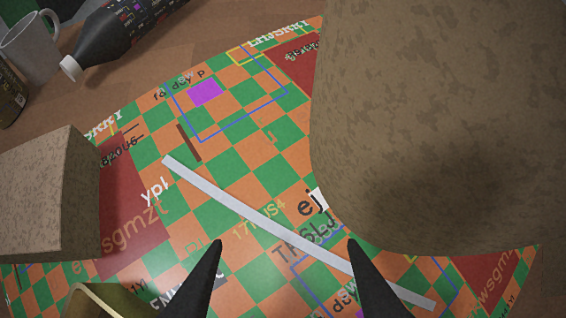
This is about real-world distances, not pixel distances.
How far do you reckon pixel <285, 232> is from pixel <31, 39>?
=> 365 millimetres
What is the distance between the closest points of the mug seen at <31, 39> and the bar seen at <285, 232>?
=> 254 millimetres
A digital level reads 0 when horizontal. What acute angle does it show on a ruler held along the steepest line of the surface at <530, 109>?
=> 90 deg
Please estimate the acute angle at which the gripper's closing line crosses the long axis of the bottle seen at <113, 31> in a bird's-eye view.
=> 62 deg
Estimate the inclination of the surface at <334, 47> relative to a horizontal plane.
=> 88 deg
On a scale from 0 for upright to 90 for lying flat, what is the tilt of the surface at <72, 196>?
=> 0 deg
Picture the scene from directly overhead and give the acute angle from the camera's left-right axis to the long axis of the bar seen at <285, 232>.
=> 30 deg
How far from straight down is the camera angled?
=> 25 deg
